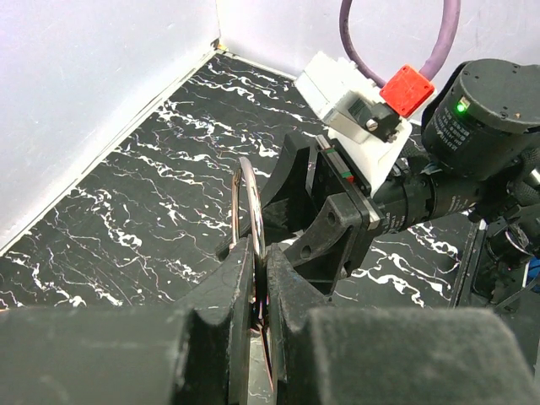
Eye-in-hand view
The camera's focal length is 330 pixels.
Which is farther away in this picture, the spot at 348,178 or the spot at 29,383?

the spot at 348,178

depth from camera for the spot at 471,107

18.4 cm

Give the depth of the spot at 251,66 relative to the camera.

84.7 cm

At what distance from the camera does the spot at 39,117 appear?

57.3 cm

